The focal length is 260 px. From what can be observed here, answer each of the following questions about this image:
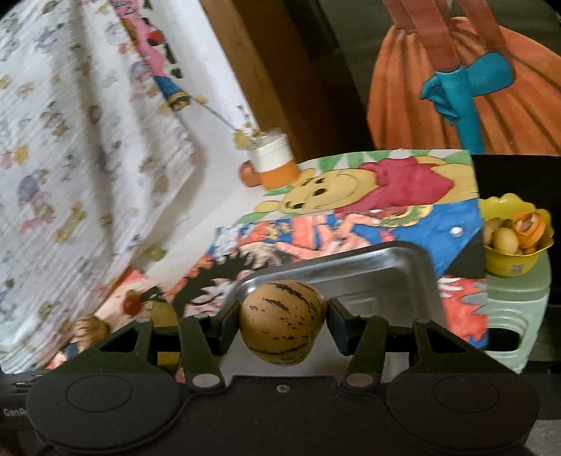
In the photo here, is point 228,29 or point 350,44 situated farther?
point 350,44

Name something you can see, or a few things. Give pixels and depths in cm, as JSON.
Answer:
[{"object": "striped melon", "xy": [282, 322], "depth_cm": 11.3}, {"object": "metal tray", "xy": [413, 266], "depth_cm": 19.6}]

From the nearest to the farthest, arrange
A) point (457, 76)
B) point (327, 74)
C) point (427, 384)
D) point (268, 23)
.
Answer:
point (427, 384)
point (457, 76)
point (268, 23)
point (327, 74)

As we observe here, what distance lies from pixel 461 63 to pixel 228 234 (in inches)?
24.14

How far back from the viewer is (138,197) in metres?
0.400

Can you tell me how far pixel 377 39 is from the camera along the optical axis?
448mm

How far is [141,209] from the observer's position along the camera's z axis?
16.01 inches

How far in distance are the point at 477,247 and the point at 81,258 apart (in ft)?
1.645

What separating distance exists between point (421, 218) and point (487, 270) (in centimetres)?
36.7

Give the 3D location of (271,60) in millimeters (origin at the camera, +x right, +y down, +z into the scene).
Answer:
(-25, -391, 466)

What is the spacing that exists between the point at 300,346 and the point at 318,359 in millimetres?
76

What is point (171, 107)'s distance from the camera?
445 millimetres

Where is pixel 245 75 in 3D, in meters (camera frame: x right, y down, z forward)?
(-0.081, -0.356, 0.475)

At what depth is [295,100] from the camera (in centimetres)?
53.3

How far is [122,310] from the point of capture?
35.3cm

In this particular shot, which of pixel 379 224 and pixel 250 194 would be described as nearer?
pixel 379 224

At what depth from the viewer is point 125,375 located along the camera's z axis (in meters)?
0.051

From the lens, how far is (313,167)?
514 mm
